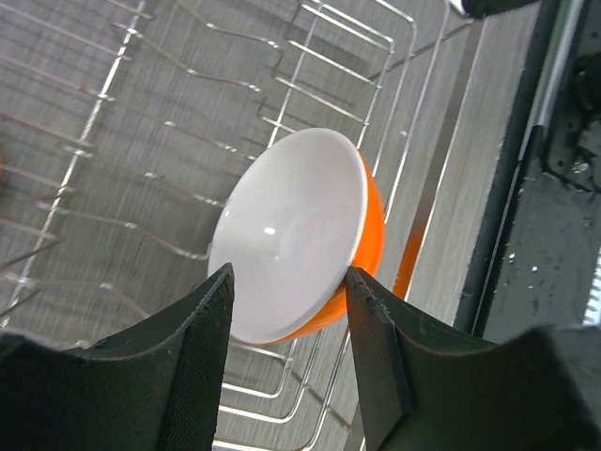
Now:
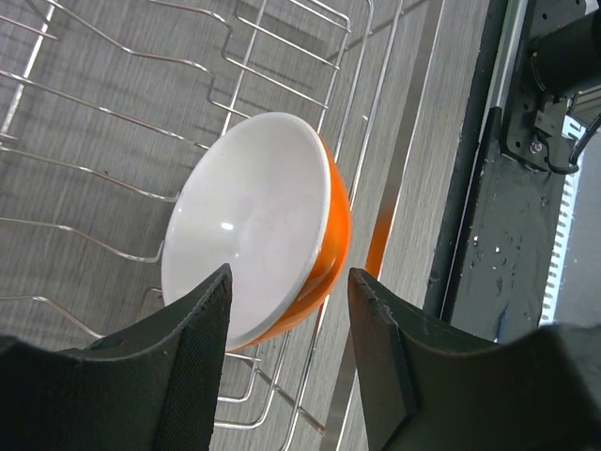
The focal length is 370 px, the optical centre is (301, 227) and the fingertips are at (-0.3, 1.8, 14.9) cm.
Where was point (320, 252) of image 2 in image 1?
[354, 256]
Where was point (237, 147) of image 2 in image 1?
[281, 158]
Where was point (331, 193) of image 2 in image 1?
[366, 203]
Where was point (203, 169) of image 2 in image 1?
[249, 178]
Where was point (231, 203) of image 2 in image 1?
[274, 210]
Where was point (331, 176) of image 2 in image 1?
[368, 187]
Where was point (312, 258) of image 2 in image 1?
[346, 263]
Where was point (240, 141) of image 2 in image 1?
[285, 153]
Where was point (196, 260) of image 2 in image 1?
[240, 261]
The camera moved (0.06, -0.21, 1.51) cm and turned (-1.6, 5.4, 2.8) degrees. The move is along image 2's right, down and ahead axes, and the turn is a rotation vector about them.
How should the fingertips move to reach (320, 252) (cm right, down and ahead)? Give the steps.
Match in image 1: (354, 256)
Lens distortion: small
Without the rotation = (354, 256) rotated by (1.6, -5.4, -2.8) degrees = (320, 244)
Shift in y = 244 - 252 = -8 px, too small to triangulate
Estimated depth ~ 13.9 cm
Right of the camera = (x - centre x) * depth / focal length = (320 - 301) * 13.9 / 370 = 0.7 cm
Down from the camera = (y - centre y) * depth / focal length = (252 - 227) * 13.9 / 370 = 0.9 cm
From the fingertips = (right, down, depth) - fingertips = (0.7, 0.9, 13.9) - (-0.3, 1.8, 14.9) = (1.0, -0.9, -1.0) cm
Would the fingertips close on that exact spot? maybe
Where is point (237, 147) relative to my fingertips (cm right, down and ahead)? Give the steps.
Match in image 1: (281, 158)
Lens distortion: small
Without the rotation = (281, 158) rotated by (1.6, -5.4, -2.8) degrees = (242, 148)
Shift in x = 242 - 237 = 5 px, too small to triangulate
Estimated depth ~ 20.2 cm
Right of the camera = (x - centre x) * depth / focal length = (237 - 301) * 20.2 / 370 = -3.5 cm
Down from the camera = (y - centre y) * depth / focal length = (147 - 227) * 20.2 / 370 = -4.4 cm
From the fingertips = (right, down, depth) - fingertips = (-3.5, -4.4, 20.2) - (-0.3, 1.8, 14.9) = (-3.2, -6.2, 5.3) cm
Would the fingertips close on that exact spot? no
